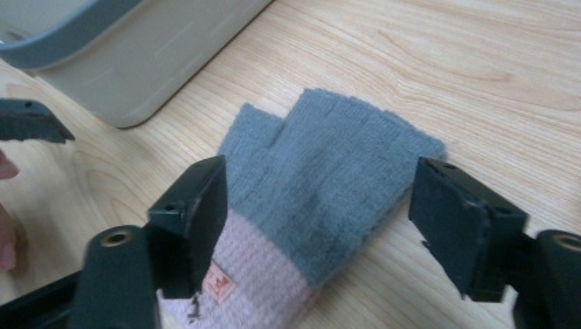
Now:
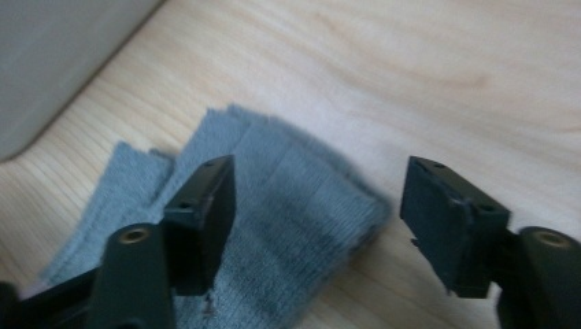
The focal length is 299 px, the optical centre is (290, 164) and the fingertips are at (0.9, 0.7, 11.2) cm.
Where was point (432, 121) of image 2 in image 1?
[470, 104]
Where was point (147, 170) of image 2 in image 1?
[267, 123]
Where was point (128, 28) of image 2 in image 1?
[229, 36]
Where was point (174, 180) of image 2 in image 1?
[286, 132]
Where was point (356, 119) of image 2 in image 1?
[413, 102]
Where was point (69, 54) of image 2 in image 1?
[191, 50]
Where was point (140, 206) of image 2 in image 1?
[263, 147]
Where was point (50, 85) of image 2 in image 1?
[175, 72]
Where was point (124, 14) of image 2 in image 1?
[229, 25]
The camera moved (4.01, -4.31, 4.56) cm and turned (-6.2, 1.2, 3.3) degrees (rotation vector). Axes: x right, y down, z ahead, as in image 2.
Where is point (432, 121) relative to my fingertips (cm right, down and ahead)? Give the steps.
In image 1: (470, 104)
Lens distortion: small
With the camera's turn undone = (470, 104) rotated by (6.2, -1.2, -3.3) degrees = (462, 60)
Parallax in y = 60 - 121 = -61 px
Pixels from centre = 60 - 164 = -104 px
Depth = (focal length × move down - pixels from centre × move ahead) / parallax = (299 × (-4.31) - (-104) × 4.56) / (-61) = (-1288.69 - (-474.24)) / (-61) = -814.45 / (-61) = 13.4 cm
Right of the camera = (x - centre x) × depth / focal length = (432 - 290) × 13.4 / 299 = 6.4 cm
Down from the camera = (y - centre y) × depth / focal length = (121 - 164) × 13.4 / 299 = -1.9 cm
From the fingertips = (right, down, depth) - fingertips = (6.4, -1.9, 13.4) - (0.9, 0.7, 11.2) = (5.5, -2.6, 2.2) cm
Between the fingers? no
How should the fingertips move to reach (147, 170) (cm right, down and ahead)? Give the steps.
In image 1: (267, 123)
Lens distortion: small
With the camera's turn undone = (267, 123) rotated by (6.2, -1.2, -3.3) degrees = (257, 91)
Parallax in x = 257 - 147 = 110 px
Pixels from centre = 257 - 290 = -33 px
Depth = (focal length × move right - pixels from centre × move ahead) / parallax = (299 × 4.01 - (-33) × 4.56) / 110 = (1198.99 - (-150.48)) / 110 = 1349.47 / 110 = 12.3 cm
Right of the camera = (x - centre x) × depth / focal length = (147 - 290) × 12.3 / 299 = -5.9 cm
Down from the camera = (y - centre y) × depth / focal length = (170 - 164) × 12.3 / 299 = 0.2 cm
From the fingertips = (right, down, depth) - fingertips = (-5.9, 0.2, 12.3) - (0.9, 0.7, 11.2) = (-6.8, -0.5, 1.1) cm
Between the fingers? no
